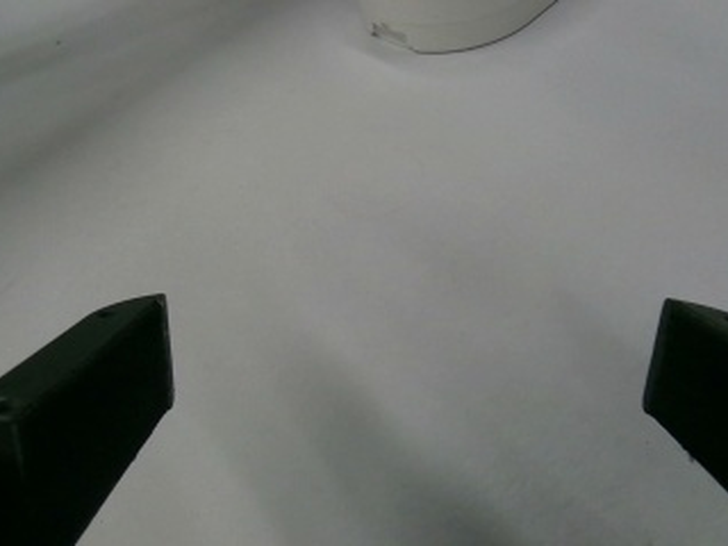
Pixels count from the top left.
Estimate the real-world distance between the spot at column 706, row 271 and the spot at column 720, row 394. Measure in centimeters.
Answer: 9.4 cm
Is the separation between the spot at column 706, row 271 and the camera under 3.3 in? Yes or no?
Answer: No
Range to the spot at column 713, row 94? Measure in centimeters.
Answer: 18.8 cm
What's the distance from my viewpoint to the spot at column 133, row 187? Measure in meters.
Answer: 0.228 m
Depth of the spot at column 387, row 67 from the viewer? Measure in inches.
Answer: 9.3 in
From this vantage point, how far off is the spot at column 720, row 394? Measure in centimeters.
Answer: 7.5 cm
